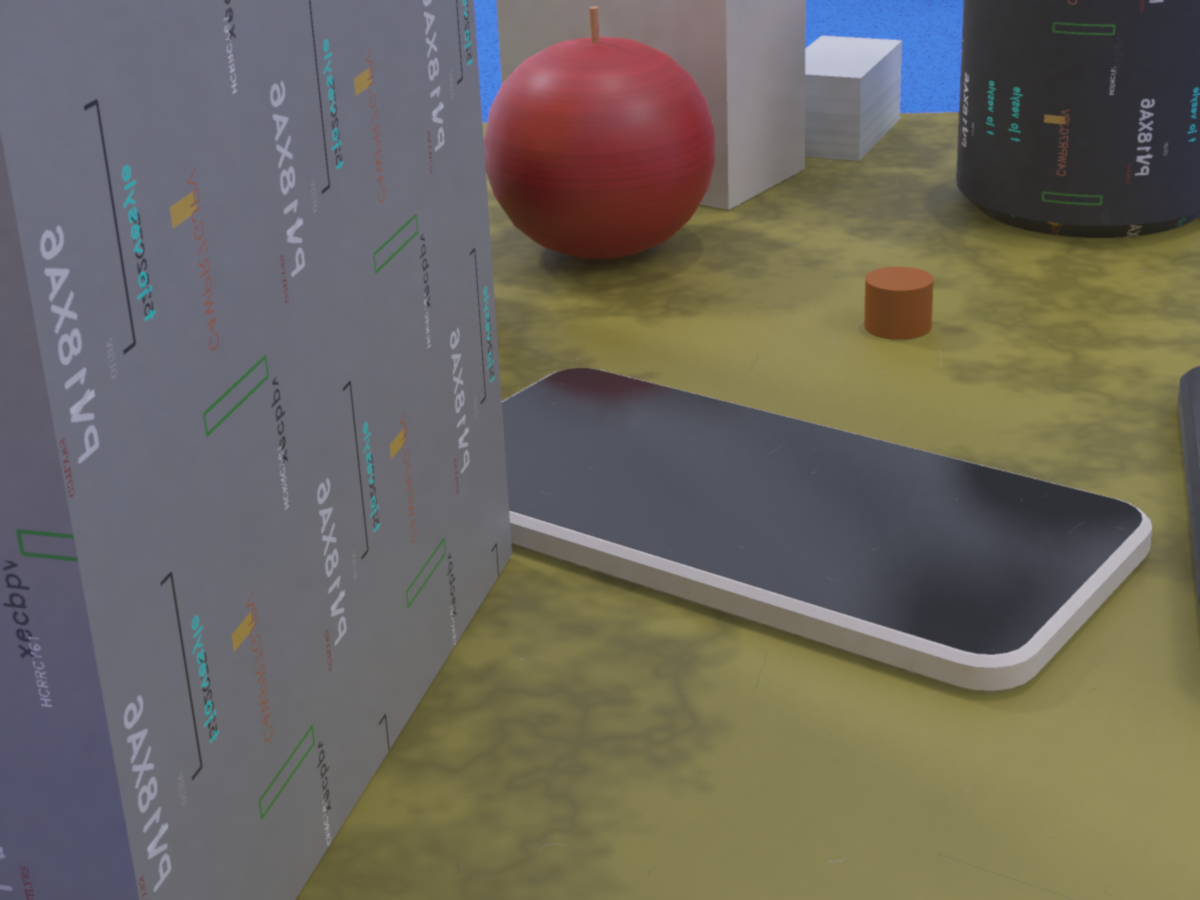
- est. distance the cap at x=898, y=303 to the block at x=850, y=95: 0.163 meters
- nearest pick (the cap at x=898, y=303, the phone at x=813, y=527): The phone
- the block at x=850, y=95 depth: 0.649 meters
